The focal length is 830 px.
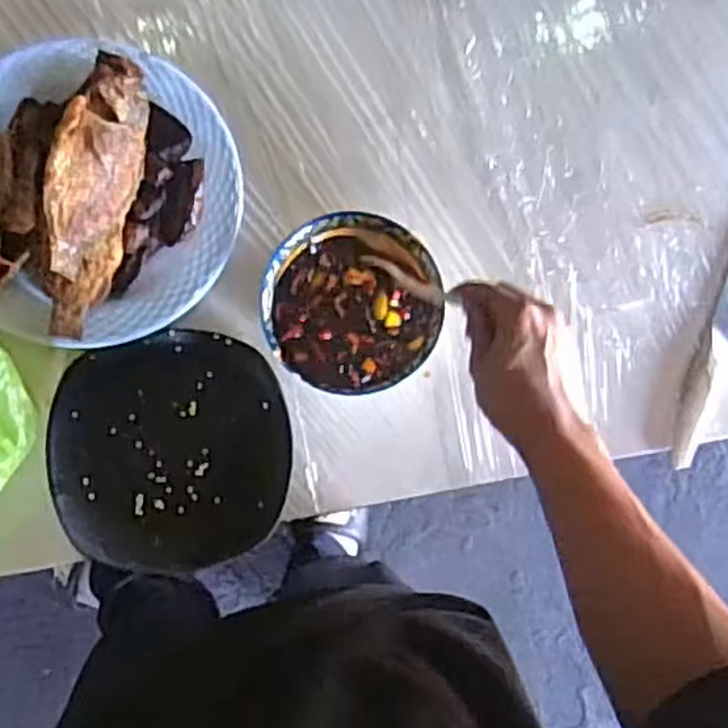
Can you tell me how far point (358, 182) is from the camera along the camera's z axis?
0.73 metres

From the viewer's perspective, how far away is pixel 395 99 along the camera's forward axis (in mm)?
741

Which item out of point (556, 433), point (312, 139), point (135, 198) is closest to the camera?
point (556, 433)

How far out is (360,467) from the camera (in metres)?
0.68

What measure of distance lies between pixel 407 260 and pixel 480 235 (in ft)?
0.29

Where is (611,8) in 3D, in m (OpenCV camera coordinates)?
(0.228, -0.328, 0.752)

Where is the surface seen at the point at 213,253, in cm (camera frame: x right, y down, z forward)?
(-12.6, -9.2, 68.7)

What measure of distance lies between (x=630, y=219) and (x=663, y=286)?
68 mm

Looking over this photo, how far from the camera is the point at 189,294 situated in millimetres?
690

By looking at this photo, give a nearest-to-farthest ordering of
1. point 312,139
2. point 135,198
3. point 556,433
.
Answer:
point 556,433 < point 135,198 < point 312,139

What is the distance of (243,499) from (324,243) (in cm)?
22.7

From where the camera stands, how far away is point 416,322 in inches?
27.09

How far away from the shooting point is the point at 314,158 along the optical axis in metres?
0.73

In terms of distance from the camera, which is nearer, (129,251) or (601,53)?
(129,251)

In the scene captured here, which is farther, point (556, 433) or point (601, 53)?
point (601, 53)

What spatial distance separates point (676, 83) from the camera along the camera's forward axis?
0.76 meters

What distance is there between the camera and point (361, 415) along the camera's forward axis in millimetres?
683

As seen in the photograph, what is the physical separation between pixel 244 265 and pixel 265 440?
0.15 meters

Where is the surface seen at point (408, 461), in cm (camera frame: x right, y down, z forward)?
(3.7, 8.0, 68.6)

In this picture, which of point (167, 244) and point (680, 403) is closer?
point (167, 244)

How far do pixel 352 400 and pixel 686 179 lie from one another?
37.9cm

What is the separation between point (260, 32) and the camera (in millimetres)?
724

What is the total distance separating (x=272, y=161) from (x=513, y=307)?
0.869 feet
